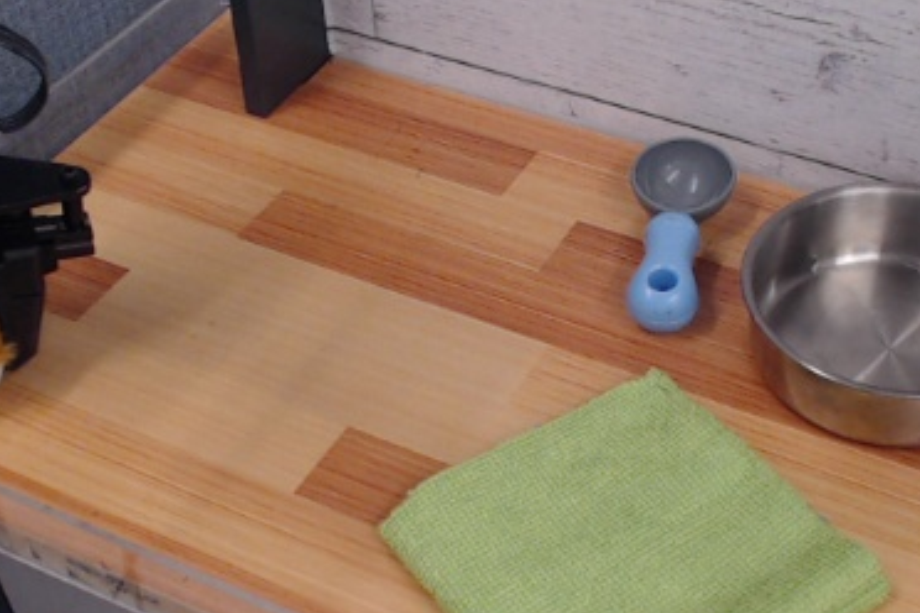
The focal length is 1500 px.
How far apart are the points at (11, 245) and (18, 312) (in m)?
0.03
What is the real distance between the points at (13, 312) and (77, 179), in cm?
4.8
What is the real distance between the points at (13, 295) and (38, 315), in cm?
1.2
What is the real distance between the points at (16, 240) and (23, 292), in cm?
1.7
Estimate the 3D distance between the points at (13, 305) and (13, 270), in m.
0.01
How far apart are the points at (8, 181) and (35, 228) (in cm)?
1.6
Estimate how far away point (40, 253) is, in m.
0.46
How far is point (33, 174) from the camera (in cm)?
45.5
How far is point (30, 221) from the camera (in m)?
0.46
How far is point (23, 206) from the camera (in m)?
0.45
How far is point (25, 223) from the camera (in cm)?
45.5
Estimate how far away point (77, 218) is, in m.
0.47
